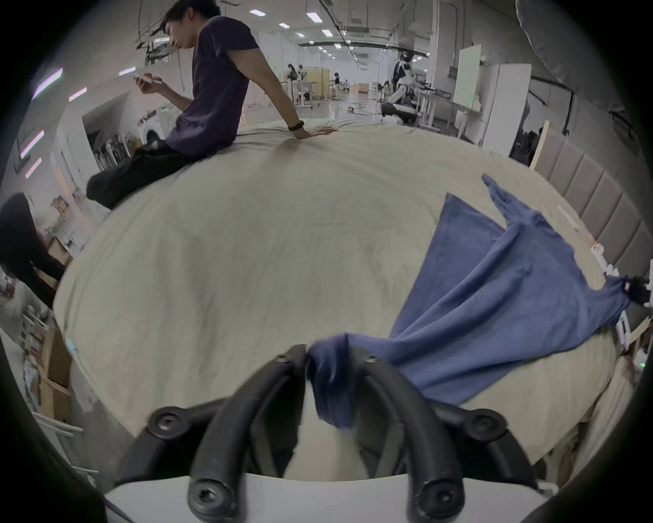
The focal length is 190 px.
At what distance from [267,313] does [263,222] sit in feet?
0.451

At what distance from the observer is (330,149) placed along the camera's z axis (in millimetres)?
447

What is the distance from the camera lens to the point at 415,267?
8.06 inches

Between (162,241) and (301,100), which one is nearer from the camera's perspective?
(162,241)

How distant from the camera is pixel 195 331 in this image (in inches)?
6.23

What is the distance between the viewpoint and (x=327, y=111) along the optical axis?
3.528m

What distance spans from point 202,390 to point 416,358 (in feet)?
0.615

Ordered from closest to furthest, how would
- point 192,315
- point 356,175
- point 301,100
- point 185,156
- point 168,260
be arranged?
point 192,315 < point 168,260 < point 356,175 < point 185,156 < point 301,100

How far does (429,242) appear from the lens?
23.0 centimetres

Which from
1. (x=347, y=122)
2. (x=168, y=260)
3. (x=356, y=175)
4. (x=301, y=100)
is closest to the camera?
(x=168, y=260)

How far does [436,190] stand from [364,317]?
301mm

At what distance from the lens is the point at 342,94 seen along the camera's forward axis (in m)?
4.569

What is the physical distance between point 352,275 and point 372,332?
2.46 inches

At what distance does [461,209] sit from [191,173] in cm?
64.4

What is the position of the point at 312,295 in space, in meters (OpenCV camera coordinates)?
(-0.014, 0.032, 0.186)

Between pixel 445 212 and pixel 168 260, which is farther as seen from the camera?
pixel 445 212

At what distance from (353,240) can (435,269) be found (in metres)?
0.104

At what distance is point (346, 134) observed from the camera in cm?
56.1

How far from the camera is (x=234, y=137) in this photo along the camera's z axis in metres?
0.548

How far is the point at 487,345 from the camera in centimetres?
13.1

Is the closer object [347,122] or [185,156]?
[185,156]

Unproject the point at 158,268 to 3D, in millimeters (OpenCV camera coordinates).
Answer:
(-240, 9, 209)

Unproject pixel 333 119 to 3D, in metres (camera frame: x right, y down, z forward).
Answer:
(0.031, -0.667, 0.749)
